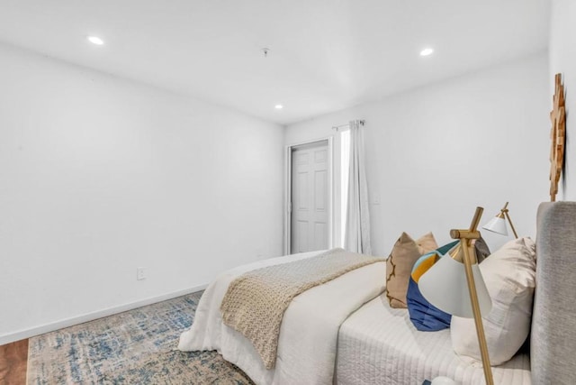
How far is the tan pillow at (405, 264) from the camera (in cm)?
145.0
